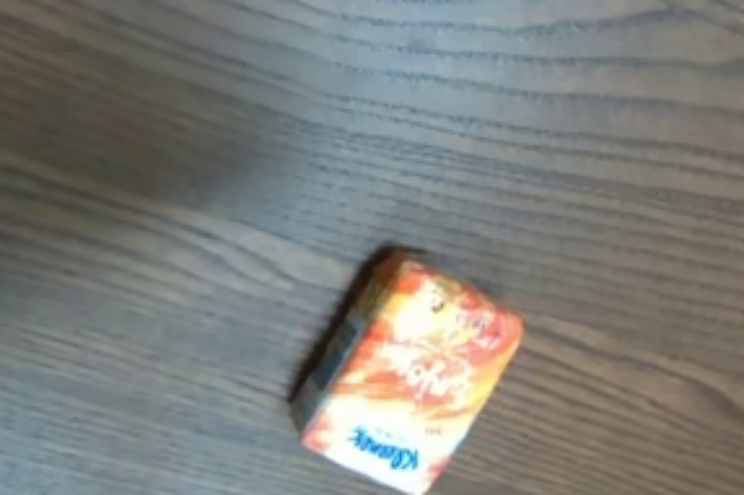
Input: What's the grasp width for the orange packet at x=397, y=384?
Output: About 5.7 centimetres.
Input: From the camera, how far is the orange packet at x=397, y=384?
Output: That's 28.7 centimetres.
